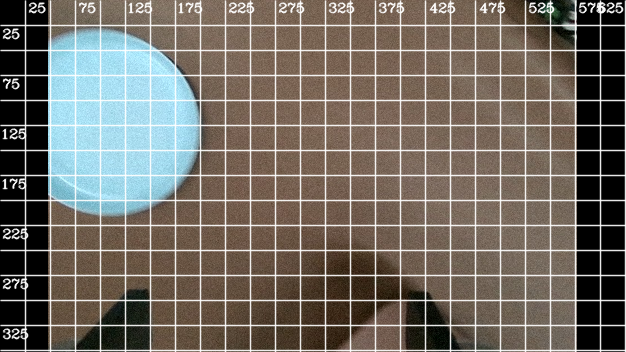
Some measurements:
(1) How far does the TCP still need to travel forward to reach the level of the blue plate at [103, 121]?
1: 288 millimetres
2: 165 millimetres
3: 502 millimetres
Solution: 1
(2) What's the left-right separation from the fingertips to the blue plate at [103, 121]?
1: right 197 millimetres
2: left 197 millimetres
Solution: 2
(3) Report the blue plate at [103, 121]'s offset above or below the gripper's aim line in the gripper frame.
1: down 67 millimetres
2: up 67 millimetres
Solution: 2
